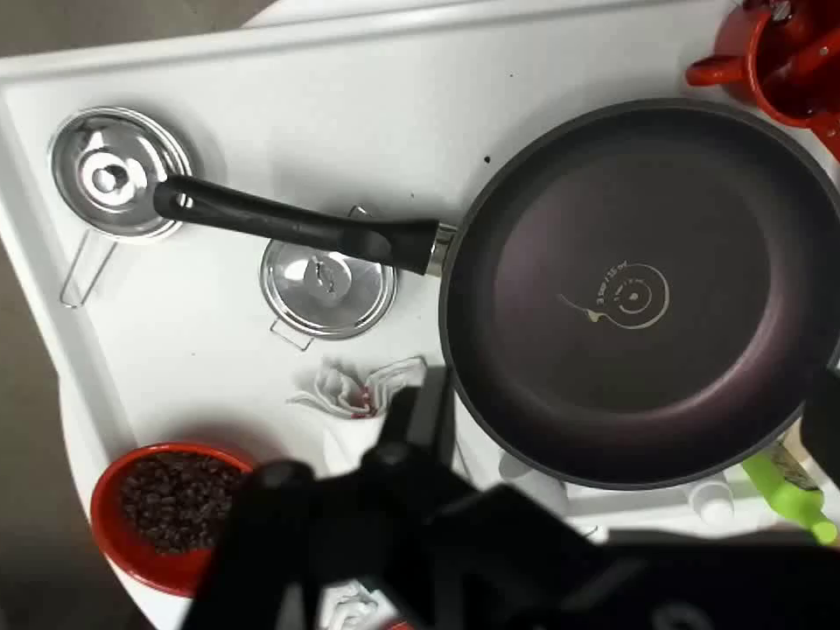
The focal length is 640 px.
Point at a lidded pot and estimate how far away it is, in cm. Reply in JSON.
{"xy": [327, 284], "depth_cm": 50.4}
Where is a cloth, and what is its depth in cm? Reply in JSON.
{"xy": [356, 395], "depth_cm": 56.5}
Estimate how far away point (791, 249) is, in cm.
51.1
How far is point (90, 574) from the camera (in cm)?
157.0
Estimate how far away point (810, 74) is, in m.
0.42
